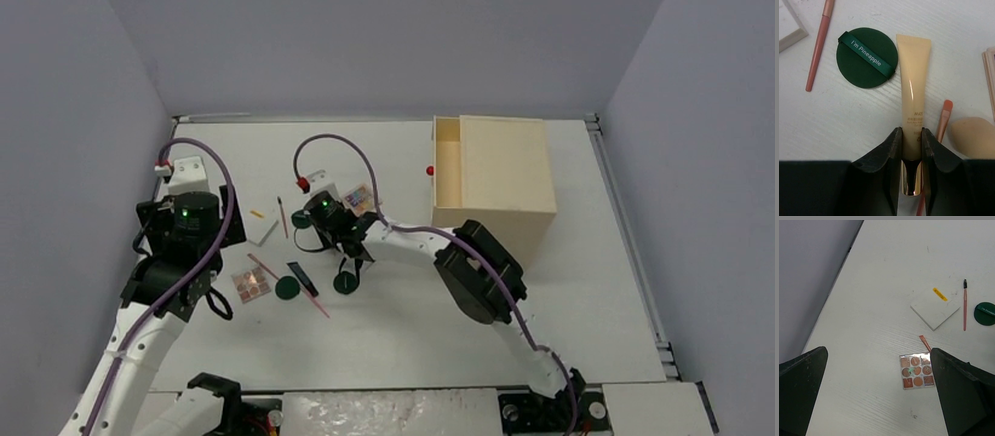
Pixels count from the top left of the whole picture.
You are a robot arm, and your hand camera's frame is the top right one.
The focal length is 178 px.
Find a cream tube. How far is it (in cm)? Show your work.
Pixel: (913, 81)
Opposite edges: (913, 36), (919, 193)
Size in the image = √((919 − 913)² + (193 − 36)²) = 157 px
Physical size ≈ 12.9 cm
Distance = focal length × physical size ÷ size in the image = 178 × 12.9 ÷ 157 = 14.6 cm
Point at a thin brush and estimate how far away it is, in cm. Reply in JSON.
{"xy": [944, 118], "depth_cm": 15.6}
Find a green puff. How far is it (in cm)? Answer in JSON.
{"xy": [867, 58], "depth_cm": 14.5}
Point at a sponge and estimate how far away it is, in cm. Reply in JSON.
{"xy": [987, 137], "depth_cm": 13.3}
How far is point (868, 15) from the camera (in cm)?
15.6
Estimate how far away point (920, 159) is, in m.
0.140
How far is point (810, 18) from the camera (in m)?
0.154
